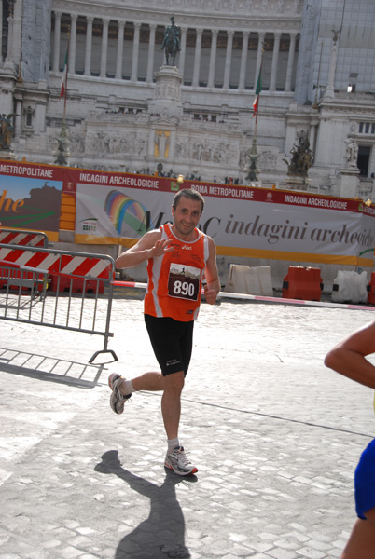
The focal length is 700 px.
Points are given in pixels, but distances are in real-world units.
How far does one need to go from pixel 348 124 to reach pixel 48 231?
163 ft

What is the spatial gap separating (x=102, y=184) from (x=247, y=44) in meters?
67.5

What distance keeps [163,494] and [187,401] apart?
213 cm

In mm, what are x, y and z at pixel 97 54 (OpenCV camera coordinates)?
(-10263, -25685, 79812)

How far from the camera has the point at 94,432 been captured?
15.8 ft

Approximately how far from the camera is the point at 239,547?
320 cm

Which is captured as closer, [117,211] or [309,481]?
[309,481]

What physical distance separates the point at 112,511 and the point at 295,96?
73975 mm

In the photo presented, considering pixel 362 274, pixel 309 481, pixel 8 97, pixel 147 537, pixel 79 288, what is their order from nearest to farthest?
pixel 147 537, pixel 309 481, pixel 79 288, pixel 362 274, pixel 8 97

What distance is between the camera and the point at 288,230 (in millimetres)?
16609

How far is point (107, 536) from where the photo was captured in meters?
3.21

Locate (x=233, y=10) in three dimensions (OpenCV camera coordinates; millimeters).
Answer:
(5104, -29747, 77375)

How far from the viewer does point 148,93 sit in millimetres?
75312

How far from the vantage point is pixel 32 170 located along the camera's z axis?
50.0 ft

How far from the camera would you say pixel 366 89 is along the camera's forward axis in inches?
2734

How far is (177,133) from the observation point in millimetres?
49656

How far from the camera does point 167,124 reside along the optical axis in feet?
161

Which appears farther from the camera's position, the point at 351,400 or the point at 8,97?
the point at 8,97

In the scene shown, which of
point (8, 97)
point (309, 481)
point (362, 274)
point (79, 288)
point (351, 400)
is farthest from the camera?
point (8, 97)

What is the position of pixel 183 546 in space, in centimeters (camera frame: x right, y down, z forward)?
(-2, 122, 318)

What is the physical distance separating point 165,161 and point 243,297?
38.3 m

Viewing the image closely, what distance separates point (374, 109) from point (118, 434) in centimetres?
5975
